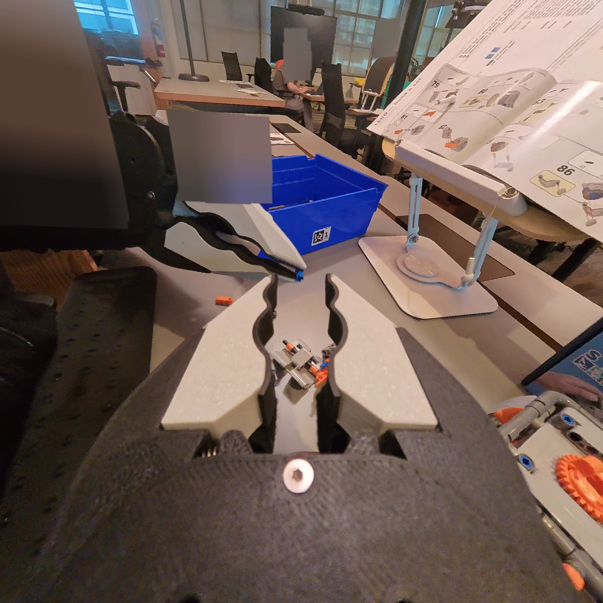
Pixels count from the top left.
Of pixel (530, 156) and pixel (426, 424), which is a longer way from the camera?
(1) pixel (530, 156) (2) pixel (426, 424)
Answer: 1
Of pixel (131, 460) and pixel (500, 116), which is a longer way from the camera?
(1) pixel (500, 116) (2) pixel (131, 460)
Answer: 1
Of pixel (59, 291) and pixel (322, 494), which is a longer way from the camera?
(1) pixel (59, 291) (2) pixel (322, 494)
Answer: 1
